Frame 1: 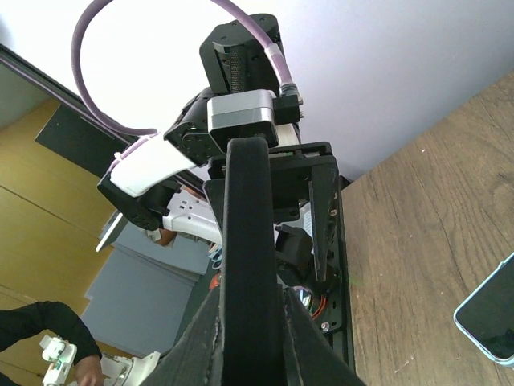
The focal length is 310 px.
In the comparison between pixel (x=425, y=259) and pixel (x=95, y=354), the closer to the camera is pixel (x=425, y=259).
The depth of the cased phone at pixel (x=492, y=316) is 34.0 cm.
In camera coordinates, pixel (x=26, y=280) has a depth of 311.1 cm.
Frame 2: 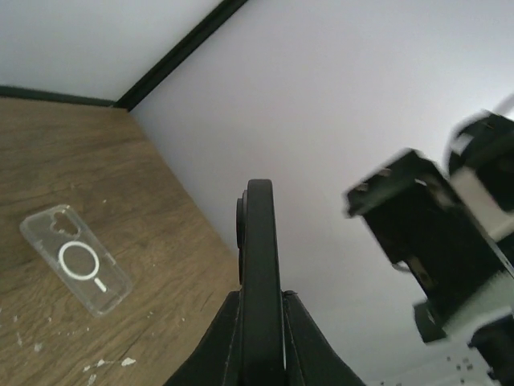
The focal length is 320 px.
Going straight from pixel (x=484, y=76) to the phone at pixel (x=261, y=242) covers 79.3 cm.
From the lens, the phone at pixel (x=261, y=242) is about 7.6 cm away.
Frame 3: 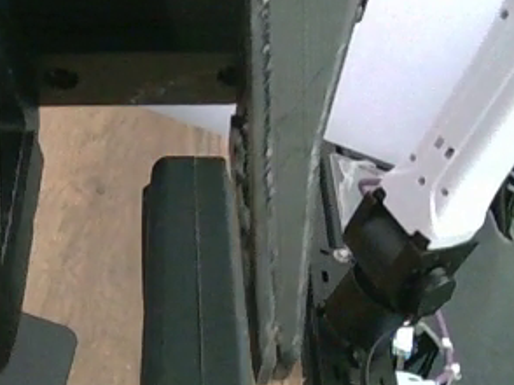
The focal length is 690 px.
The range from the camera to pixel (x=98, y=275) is 53.9 cm.
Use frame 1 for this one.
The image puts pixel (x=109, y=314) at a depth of 327.9 cm.
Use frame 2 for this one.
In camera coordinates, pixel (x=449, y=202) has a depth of 22.8 cm.
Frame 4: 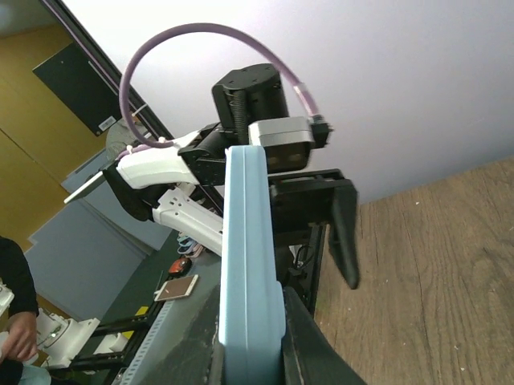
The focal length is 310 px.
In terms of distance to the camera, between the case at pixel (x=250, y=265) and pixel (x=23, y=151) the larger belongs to pixel (x=23, y=151).
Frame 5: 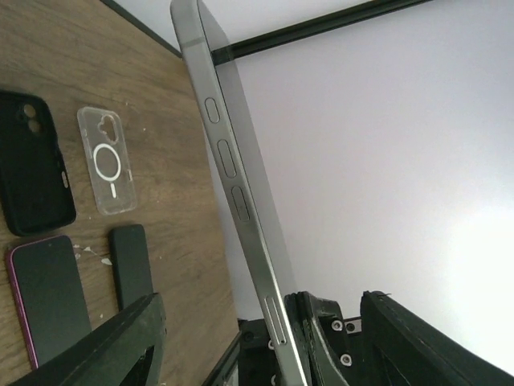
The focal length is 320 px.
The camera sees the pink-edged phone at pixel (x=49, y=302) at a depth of 32.9 cm.
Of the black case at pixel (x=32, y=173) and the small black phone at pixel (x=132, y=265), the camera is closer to the black case.
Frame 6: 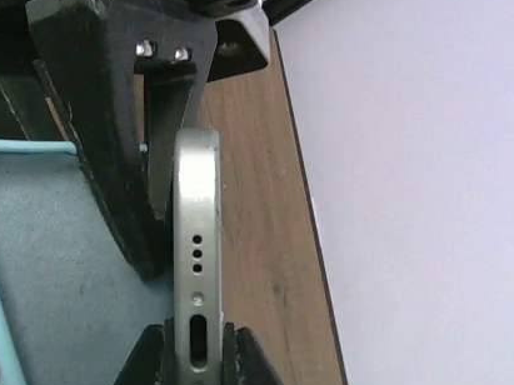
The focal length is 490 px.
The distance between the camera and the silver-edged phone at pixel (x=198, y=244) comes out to 8.3 cm.
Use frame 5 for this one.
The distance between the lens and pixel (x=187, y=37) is 8.5 cm.
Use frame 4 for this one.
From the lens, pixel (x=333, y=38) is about 59.4 cm away.
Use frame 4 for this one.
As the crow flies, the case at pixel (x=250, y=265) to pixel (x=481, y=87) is 69.6 cm.
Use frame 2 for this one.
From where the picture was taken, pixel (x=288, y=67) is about 72.9 cm away.
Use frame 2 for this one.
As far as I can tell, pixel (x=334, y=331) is 83.4 cm from the camera.
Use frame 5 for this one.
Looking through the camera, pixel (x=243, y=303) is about 87.8 cm away.
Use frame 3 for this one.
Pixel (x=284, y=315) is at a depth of 10.2 cm.
